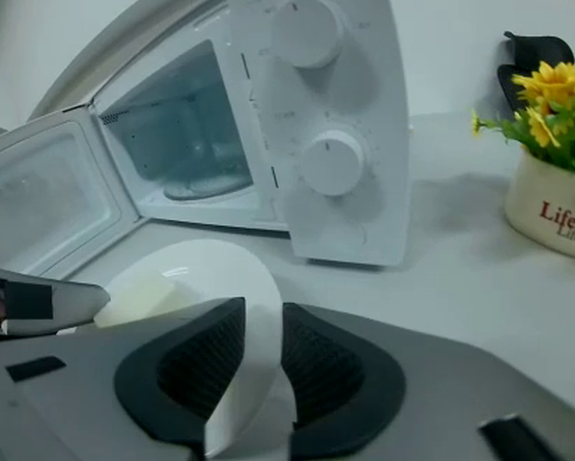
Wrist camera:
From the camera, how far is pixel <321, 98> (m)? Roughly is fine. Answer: About 0.11 m
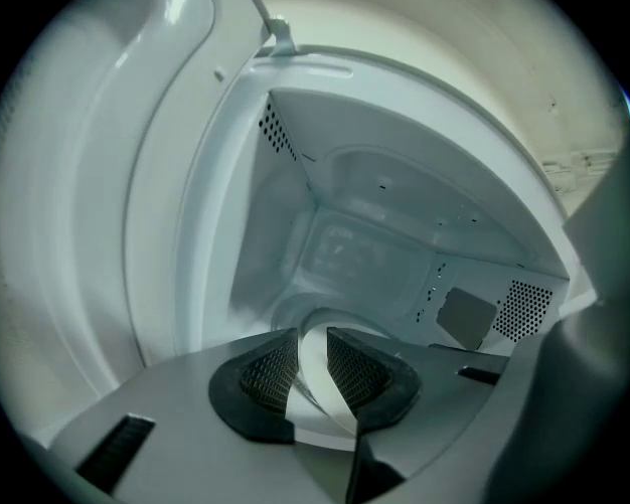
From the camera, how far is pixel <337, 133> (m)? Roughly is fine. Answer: About 0.07 m
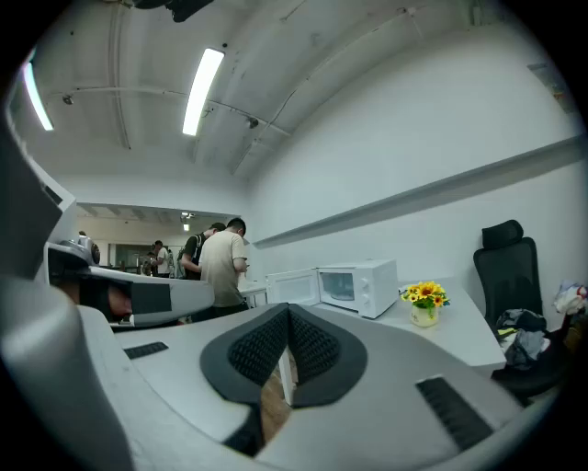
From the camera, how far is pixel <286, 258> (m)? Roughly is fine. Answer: About 2.35 m
